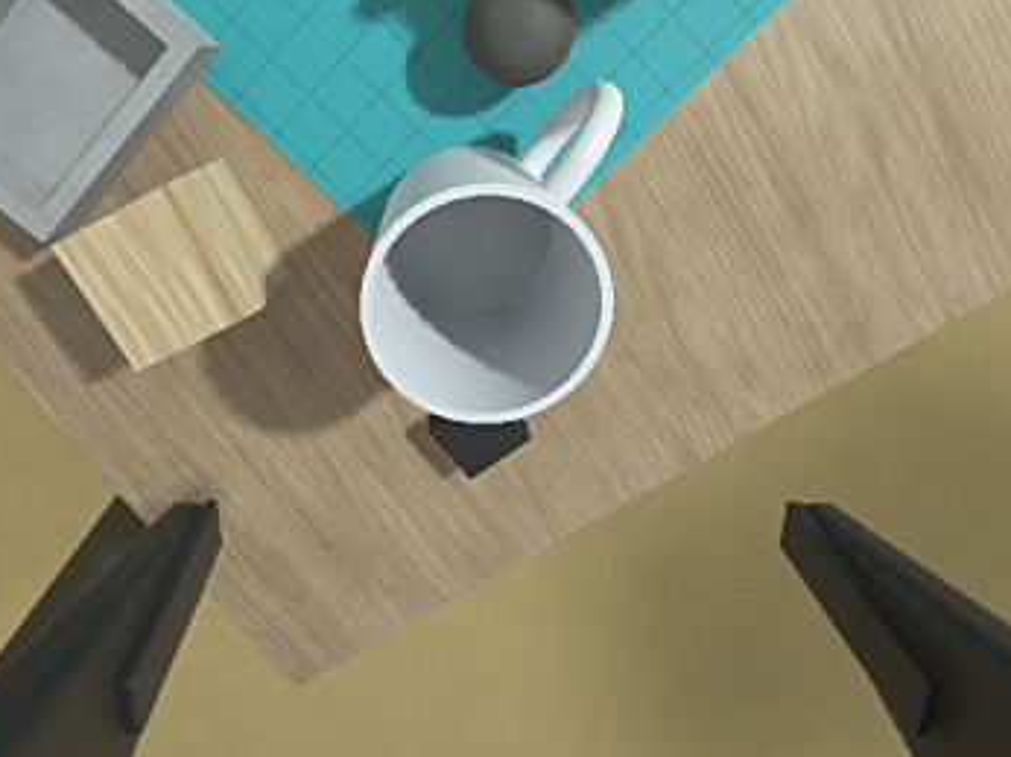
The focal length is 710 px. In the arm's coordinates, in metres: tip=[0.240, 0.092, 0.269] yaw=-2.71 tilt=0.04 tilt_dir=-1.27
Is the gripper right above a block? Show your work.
Block: pixel (477, 439)
Going straight down, the gripper lands at: (457, 242)
Gap right in the image ≈ 0.008 m
Gap up in the image ≈ -0.082 m
Image right, in the arm's axes = (cos(yaw), sin(yaw)) = (cos(-2.71), sin(-2.71)) = (-0.908, -0.418)
Image up, in the arm's axes = (-sin(yaw), cos(yaw)) = (0.418, -0.908)
Move = gap right × image right + gap up × image up = 0.008 × (-0.908, -0.418) + (-0.082) × (0.418, -0.908) = (-0.042, 0.071) m
New position = tip + move = (0.240, 0.092) + (-0.042, 0.071) = (0.198, 0.163) m
Length of the move = √((-0.042)² + 0.071²) = 0.082 m
Lined up (within 0.02 m)? 0.082 ≥ 0.02, so no
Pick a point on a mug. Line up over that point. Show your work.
Mug: pixel (495, 273)
Going straight down, the gripper lands at: (457, 242)
Gap right in the image ≈ 0.015 m
Gap up in the image ≈ -0.012 m
Image right, in the arm's axes = (cos(yaw), sin(yaw)) = (cos(-2.71), sin(-2.71)) = (-0.908, -0.418)
Image up, in the arm's axes = (-sin(yaw), cos(yaw)) = (0.418, -0.908)
Move = gap right × image right + gap up × image up = 0.015 × (-0.908, -0.418) + (-0.012) × (0.418, -0.908) = (-0.019, 0.005) m
New position = tip + move = (0.240, 0.092) + (-0.019, 0.005) = (0.221, 0.097) m
Length of the move = √((-0.019)² + 0.005²) = 0.01965 m
Lined up already (within 0.02 m)? 0.01965 < 0.02, so yes
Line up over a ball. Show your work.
Ball: pixel (518, 27)
Going straight down, the gripper lands at: (457, 242)
Gap right in the image ≈ 0.018 m
Gap up in the image ≈ 0.079 m
Image right, in the arm's axes = (cos(yaw), sin(yaw)) = (cos(-2.71), sin(-2.71)) = (-0.908, -0.418)
Image up, in the arm's axes = (-sin(yaw), cos(yaw)) = (0.418, -0.908)
Move = gap right × image right + gap up × image up = 0.018 × (-0.908, -0.418) + 0.079 × (0.418, -0.908) = (0.017, -0.079) m
New position = tip + move = (0.240, 0.092) + (0.017, -0.079) = (0.257, 0.013) m
Length of the move = √(0.017² + (-0.079)²) = 0.081 m
Lined up already (within 0.02 m)? 0.081 ≥ 0.02, so no
